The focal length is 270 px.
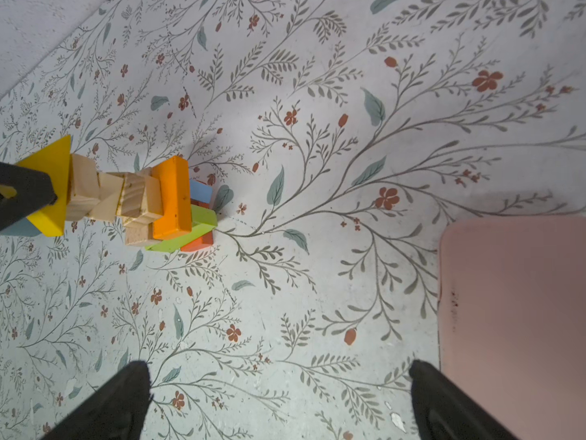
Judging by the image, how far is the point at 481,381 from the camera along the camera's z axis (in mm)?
135

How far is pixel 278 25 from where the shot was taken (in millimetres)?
259

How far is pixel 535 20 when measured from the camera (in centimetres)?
17.3

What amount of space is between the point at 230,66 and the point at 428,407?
300mm

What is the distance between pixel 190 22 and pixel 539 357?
407 mm

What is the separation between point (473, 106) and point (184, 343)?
29.6 centimetres

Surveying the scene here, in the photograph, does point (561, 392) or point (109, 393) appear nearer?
point (109, 393)

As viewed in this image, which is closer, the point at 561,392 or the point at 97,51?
the point at 561,392

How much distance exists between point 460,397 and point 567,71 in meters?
0.19

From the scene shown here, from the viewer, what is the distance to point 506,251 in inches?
5.44

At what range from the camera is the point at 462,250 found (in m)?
0.15

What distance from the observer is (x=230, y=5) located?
11.44 inches

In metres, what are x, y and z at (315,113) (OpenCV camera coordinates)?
(0.018, -0.083, 0.229)

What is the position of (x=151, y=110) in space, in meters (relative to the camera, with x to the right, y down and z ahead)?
(-0.173, -0.125, 0.327)

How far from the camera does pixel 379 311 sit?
18.8cm

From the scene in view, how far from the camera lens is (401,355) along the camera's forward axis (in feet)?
0.59

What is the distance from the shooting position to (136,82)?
350 mm

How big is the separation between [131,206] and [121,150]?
20.2cm

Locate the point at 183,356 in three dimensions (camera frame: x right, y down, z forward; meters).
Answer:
(-0.106, 0.123, 0.255)

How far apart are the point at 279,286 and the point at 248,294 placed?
3.1 centimetres

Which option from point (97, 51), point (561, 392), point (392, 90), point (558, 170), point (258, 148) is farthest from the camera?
point (97, 51)

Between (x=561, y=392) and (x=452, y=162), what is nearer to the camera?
(x=561, y=392)

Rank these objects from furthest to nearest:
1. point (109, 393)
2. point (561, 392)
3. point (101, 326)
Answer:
point (101, 326), point (561, 392), point (109, 393)
